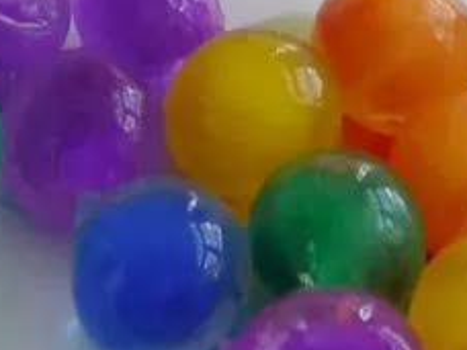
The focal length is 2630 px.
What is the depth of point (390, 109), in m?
0.719
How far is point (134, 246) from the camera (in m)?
0.662
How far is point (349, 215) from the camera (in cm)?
66.9
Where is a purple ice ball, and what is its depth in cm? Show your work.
Position in the image: (74, 138)
Edges: (29, 213), (117, 68)
Span in the image = √((117 − 29)² + (213 − 68)²) = 170 px
Actual span ≈ 4.5 cm
Depth = focal length × actual span ÷ span in the image = 2630 × 4.5 ÷ 170 = 69.6 cm
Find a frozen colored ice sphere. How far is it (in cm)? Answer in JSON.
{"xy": [160, 275], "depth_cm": 65.9}
